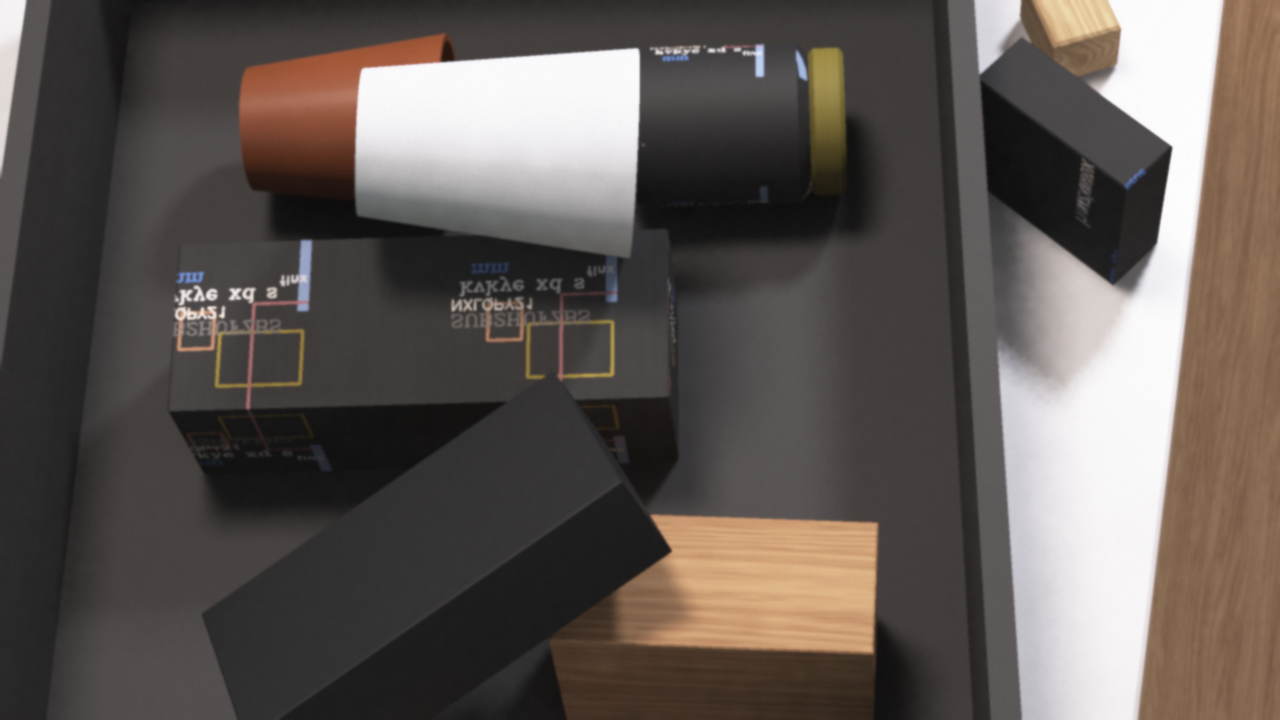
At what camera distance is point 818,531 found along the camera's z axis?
109.1cm

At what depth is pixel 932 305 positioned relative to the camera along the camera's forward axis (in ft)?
4.06

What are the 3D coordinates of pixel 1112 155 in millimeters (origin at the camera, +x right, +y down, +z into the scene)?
(196, -85, 1183)

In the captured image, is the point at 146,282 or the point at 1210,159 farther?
the point at 1210,159

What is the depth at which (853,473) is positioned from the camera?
119.9 cm

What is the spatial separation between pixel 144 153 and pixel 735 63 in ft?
0.93

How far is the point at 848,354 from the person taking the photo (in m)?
1.23

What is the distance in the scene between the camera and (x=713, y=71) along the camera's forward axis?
4.016 feet

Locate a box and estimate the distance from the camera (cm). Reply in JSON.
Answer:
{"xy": [440, 573], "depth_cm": 104.3}

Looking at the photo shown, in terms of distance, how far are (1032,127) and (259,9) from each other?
1.250 ft

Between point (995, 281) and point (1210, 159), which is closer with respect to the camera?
point (995, 281)

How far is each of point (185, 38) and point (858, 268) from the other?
34.1 centimetres

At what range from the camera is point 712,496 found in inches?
47.19

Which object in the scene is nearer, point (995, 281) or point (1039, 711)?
point (1039, 711)

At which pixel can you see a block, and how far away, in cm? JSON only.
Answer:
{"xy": [732, 627], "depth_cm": 107.3}

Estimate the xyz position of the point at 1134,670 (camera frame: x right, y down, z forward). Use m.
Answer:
(0.200, 0.125, 1.149)

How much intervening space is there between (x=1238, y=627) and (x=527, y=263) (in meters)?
1.08

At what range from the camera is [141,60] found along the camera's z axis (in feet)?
4.38

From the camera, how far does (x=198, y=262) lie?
1.18 meters
